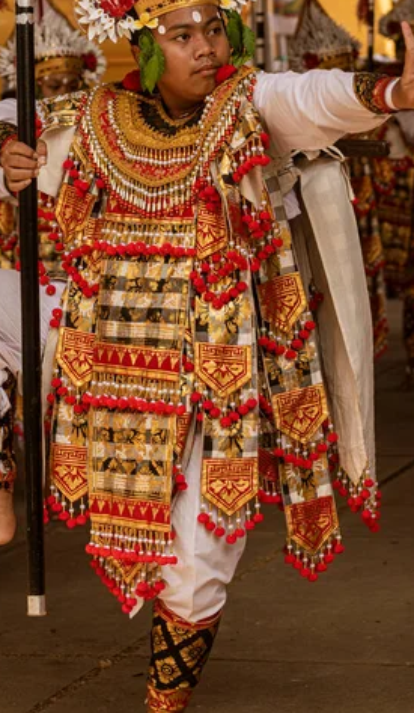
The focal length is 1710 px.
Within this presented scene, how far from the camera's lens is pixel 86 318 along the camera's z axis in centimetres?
371

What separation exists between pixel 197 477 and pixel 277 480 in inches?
9.7

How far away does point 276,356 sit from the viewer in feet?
12.1

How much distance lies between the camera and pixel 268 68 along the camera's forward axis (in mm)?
8157

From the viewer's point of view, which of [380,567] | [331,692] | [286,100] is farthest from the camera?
[380,567]

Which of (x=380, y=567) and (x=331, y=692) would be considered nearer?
(x=331, y=692)

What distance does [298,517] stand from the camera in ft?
12.2

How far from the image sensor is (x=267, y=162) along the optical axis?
138 inches

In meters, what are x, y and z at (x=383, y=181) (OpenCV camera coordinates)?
(0.95, -0.95, 9.23)

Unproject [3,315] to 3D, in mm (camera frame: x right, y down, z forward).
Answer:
(-451, -90, 3795)

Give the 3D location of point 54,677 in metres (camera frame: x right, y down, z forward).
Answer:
(-0.39, 0.82, 4.40)

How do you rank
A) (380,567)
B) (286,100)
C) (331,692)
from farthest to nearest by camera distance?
(380,567) > (331,692) > (286,100)

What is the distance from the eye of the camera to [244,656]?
450 centimetres

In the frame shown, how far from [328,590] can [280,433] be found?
5.11ft

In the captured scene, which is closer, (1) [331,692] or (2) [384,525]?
(1) [331,692]

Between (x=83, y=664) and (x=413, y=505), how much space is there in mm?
2190

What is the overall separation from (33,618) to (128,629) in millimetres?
333

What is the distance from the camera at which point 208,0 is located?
12.0 feet

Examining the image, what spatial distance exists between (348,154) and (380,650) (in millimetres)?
1299

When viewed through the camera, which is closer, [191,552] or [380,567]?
[191,552]

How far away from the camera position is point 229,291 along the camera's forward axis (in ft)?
11.7

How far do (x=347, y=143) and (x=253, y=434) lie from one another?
1026mm

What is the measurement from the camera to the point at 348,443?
3780mm
